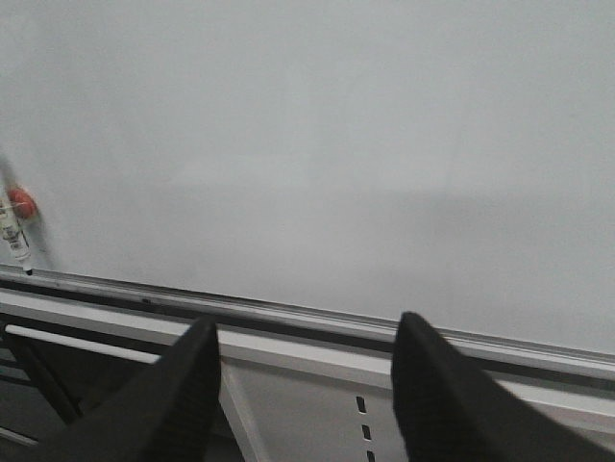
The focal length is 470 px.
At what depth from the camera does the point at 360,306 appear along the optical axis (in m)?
0.332

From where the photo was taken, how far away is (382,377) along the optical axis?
36.5 cm

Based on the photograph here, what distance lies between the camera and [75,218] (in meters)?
0.387

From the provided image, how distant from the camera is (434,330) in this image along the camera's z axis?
101mm

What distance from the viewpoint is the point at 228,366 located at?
0.448m

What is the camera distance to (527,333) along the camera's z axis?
295 mm

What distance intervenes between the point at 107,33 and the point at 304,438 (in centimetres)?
40.4

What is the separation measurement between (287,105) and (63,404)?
2.010ft

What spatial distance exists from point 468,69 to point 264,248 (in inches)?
7.04

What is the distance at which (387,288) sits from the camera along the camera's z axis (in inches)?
12.34

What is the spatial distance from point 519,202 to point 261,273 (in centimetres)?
18.4

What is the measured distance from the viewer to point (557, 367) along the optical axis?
0.974 feet

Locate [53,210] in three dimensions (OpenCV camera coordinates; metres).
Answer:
(-0.212, -0.009, 0.390)

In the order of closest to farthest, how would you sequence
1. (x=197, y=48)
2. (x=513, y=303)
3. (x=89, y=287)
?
1. (x=197, y=48)
2. (x=513, y=303)
3. (x=89, y=287)

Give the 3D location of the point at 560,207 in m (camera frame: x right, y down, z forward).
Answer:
(0.126, -0.007, 0.240)

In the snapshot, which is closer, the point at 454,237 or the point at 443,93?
the point at 443,93

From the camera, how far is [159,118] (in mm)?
296

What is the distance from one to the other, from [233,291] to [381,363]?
0.423ft

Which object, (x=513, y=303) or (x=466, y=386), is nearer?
(x=466, y=386)

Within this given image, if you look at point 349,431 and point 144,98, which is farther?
point 349,431

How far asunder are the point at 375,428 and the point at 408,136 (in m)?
0.296

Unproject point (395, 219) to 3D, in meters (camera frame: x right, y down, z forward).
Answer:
(0.050, -0.001, 0.279)

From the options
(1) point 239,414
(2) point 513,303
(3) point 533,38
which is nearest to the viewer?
(3) point 533,38
